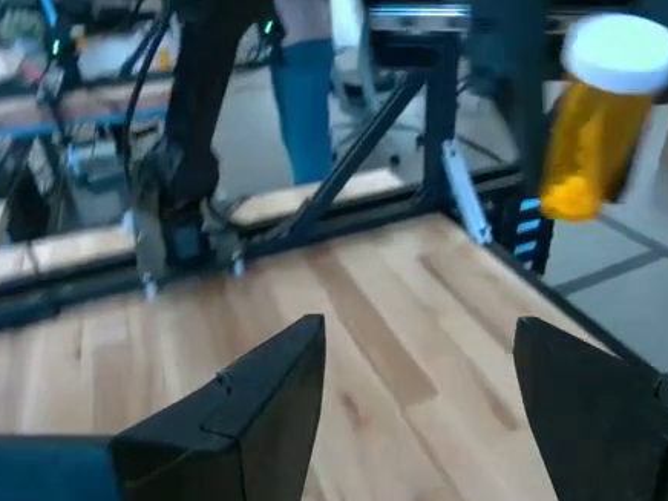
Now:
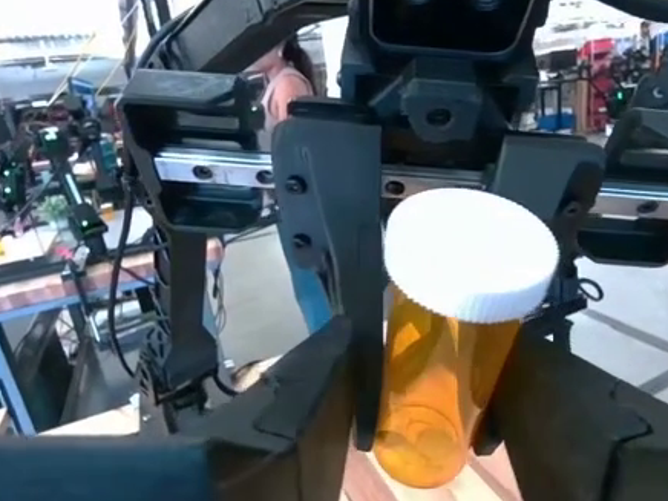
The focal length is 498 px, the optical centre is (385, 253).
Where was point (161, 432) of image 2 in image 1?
[157, 252]
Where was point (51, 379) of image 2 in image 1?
[28, 215]
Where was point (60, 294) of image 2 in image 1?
[35, 121]
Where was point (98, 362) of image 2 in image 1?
[75, 201]
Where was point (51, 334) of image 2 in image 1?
[24, 168]
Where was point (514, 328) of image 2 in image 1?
on the gripper
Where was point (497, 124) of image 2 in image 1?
moved
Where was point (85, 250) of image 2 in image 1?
[57, 77]
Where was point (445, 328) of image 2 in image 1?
moved
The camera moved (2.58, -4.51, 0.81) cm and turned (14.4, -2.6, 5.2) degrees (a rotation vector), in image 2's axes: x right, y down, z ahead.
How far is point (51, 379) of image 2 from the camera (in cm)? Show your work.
In image 1: (28, 215)
Lens distortion: small
Corrected for the turn = (28, 215) rotated by (-14.4, 2.6, -5.2) degrees = (58, 372)
Disparity in x = 58 - 51 = 7 px, too small to triangulate
Estimated depth: about 184.9 cm
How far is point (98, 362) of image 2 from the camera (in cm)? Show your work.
In image 1: (75, 201)
Lens distortion: small
Corrected for the turn = (75, 201) rotated by (-14.4, 2.6, -5.2) degrees = (104, 354)
Disparity in y = 354 - 362 = -8 px, too small to triangulate
Estimated depth: about 233.4 cm
